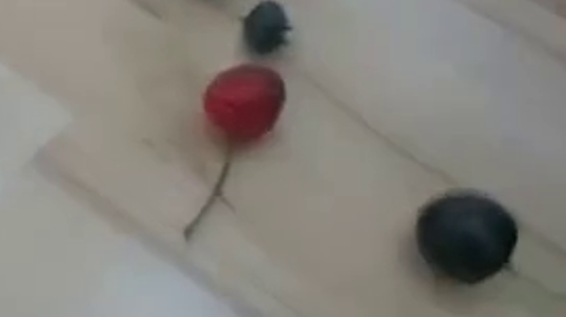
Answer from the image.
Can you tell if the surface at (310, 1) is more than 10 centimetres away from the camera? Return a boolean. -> true
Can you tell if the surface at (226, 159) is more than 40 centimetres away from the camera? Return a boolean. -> false
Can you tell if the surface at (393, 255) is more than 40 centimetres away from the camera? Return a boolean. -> false
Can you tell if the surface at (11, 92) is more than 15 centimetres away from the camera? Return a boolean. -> true
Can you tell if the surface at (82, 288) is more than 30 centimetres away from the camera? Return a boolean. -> false
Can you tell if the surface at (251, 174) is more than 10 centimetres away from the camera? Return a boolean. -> true
